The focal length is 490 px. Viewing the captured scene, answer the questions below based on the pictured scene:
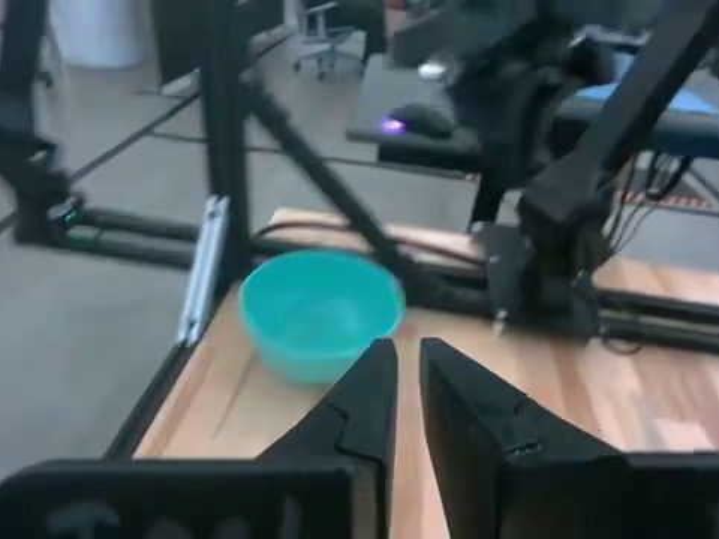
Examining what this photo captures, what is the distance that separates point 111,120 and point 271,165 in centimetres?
112.1

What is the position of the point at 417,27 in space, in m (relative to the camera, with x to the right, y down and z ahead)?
(0.032, -0.133, 0.267)

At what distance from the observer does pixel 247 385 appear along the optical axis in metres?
0.448

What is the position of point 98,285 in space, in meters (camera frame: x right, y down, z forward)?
(-0.975, 0.059, 1.801)

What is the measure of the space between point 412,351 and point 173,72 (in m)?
3.608

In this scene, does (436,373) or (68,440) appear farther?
(68,440)

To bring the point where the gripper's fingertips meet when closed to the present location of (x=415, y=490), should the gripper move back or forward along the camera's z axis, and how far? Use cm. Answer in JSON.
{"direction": "forward", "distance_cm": 27.0}

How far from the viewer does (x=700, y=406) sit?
475mm

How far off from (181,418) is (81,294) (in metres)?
1.595

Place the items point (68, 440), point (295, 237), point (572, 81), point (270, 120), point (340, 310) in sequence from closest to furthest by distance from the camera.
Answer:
point (572, 81), point (270, 120), point (340, 310), point (295, 237), point (68, 440)

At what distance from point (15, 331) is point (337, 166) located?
67.88 inches

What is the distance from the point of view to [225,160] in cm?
48.3

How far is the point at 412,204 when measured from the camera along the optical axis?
2.461 meters

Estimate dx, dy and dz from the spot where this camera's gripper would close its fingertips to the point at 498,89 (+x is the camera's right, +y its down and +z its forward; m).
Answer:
(0.076, -0.131, 0.192)

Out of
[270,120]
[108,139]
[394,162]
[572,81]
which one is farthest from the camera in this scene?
[108,139]

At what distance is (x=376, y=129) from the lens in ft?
2.700

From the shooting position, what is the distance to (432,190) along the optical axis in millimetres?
2603

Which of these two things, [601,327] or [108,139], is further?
[108,139]

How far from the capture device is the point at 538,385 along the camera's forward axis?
0.480 meters

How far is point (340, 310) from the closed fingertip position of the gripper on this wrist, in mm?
395

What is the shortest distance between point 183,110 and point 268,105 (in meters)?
3.147

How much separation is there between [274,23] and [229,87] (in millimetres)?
4689

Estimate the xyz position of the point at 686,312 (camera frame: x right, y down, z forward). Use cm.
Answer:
(38.9, 5.1, 57.1)

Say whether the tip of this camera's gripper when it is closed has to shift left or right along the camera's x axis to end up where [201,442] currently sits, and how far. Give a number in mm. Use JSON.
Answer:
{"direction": "left", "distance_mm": 140}

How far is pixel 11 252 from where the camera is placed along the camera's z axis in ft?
6.285

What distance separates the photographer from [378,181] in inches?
103.98
